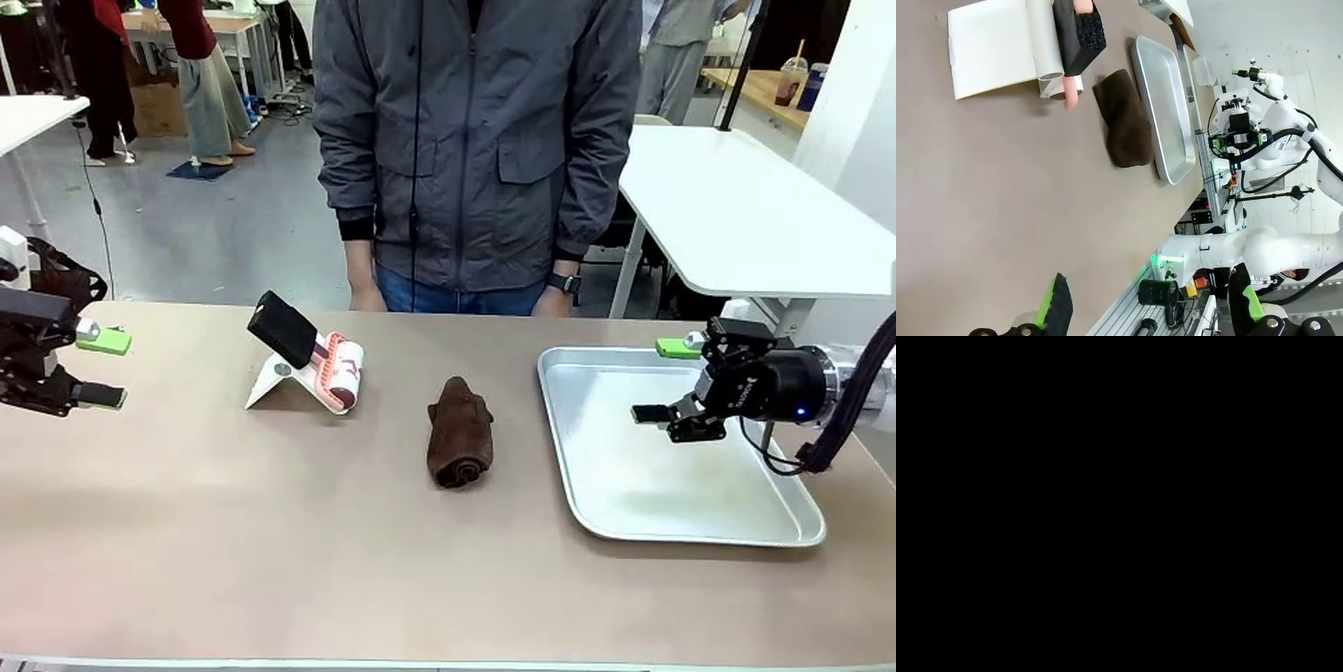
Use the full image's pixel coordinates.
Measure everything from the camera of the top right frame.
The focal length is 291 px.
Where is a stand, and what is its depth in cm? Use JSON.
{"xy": [990, 43], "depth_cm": 24.3}
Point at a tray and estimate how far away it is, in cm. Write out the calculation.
Location: (1162, 107)
Endpoints: (1149, 38), (1182, 179)
Apparent span = sqrt((1182 - 1149)^2 + (179 - 38)^2) = 145 px
Real span: about 36.3 cm
Distance from the camera = focal length * real span / apparent span = 291 * 36.3 / 145 = 72.9 cm
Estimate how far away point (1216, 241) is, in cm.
86.8
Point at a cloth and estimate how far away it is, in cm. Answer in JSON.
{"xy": [1122, 119], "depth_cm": 46.9}
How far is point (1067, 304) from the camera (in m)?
0.119
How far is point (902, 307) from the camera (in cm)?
17.3
